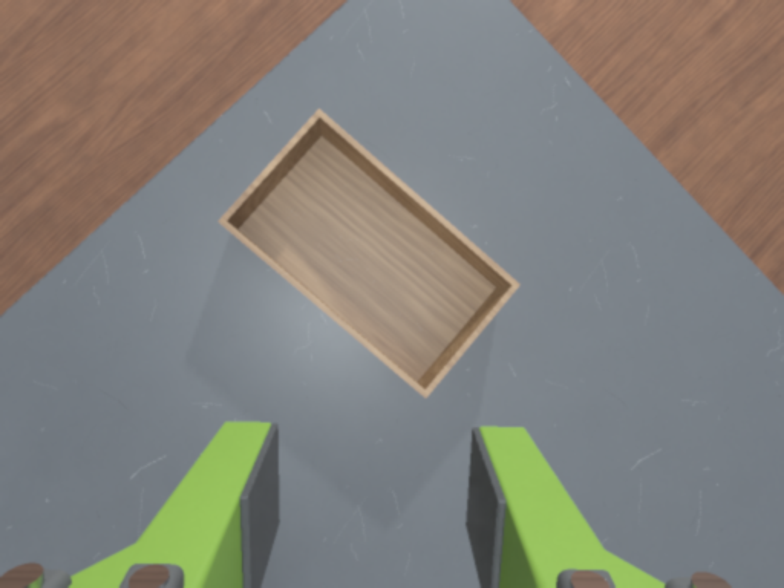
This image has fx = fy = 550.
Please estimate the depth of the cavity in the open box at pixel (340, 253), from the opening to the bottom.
approx. 4.1 centimeters
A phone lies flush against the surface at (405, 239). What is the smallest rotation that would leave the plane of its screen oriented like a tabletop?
approx. 0°
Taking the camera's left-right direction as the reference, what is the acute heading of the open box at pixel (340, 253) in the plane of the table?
approx. 41°
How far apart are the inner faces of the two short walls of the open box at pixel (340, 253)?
approx. 17.7 centimeters
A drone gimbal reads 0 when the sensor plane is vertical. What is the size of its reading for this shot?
approx. 85°
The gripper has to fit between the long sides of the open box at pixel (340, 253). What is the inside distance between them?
approx. 9.5 centimeters
